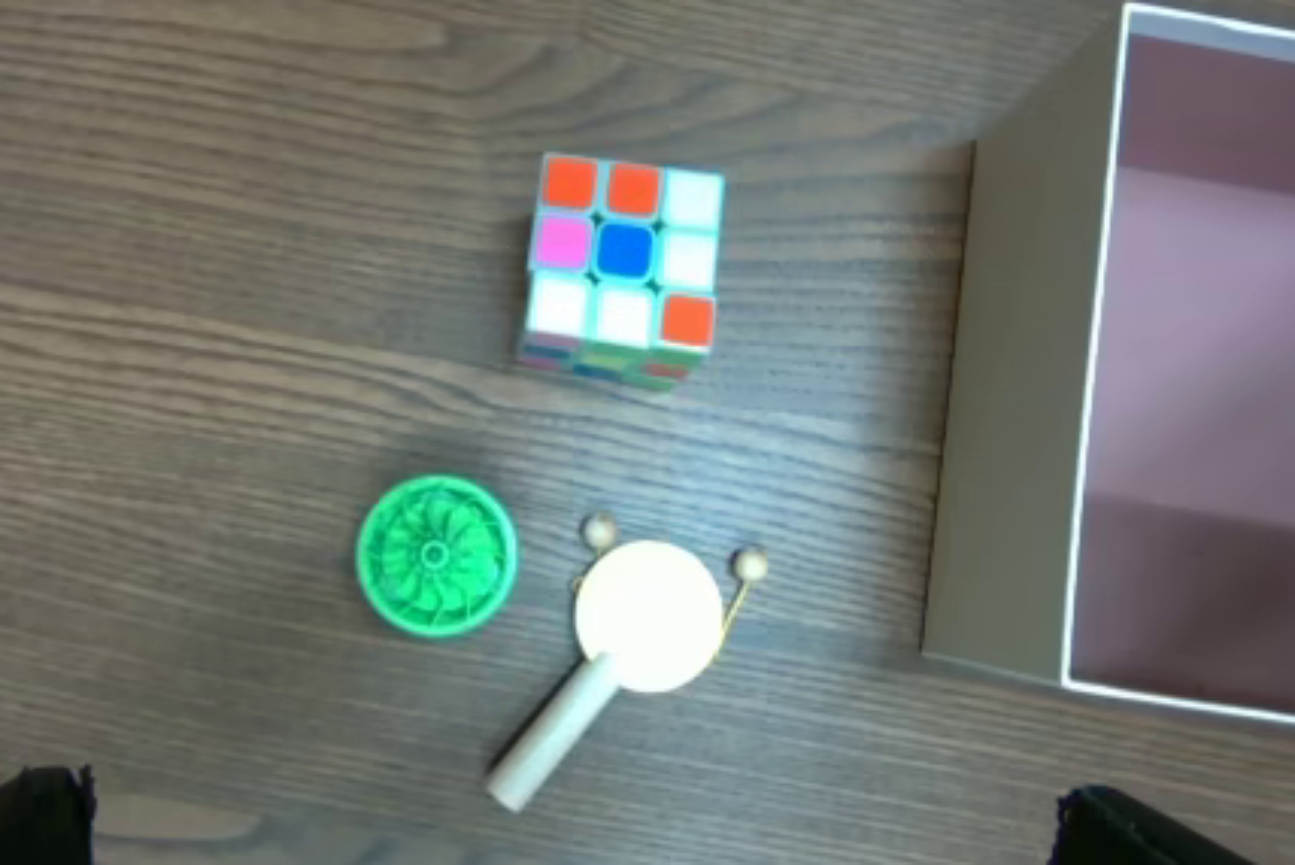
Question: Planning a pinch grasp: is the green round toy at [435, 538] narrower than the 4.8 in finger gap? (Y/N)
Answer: Y

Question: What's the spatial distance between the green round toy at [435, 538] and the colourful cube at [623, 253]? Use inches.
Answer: 4.2

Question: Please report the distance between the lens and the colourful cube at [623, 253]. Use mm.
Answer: 293

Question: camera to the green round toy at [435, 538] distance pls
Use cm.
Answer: 31.6

